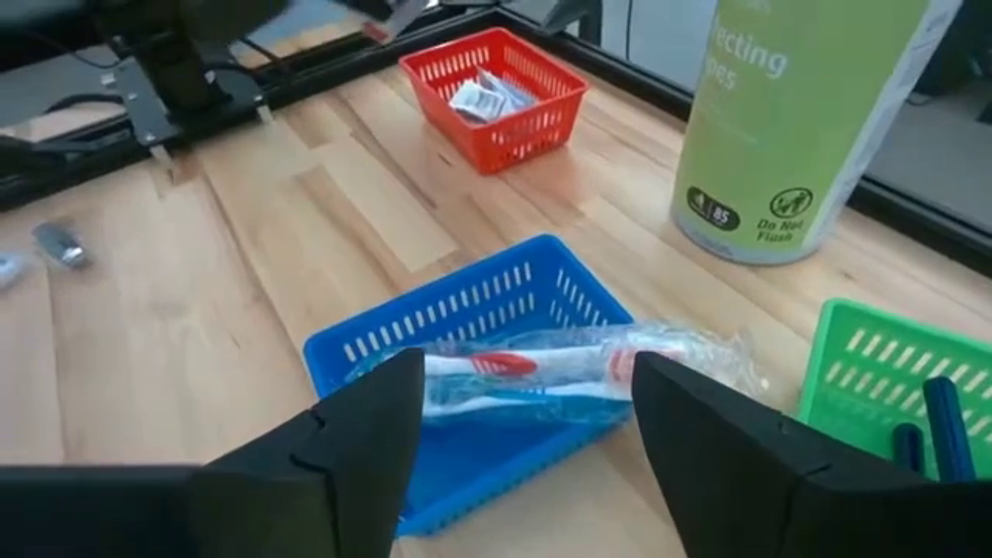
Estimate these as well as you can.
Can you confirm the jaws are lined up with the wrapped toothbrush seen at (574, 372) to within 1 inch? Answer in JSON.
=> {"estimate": false}
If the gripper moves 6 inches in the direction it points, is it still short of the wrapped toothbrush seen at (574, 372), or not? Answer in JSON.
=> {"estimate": false}
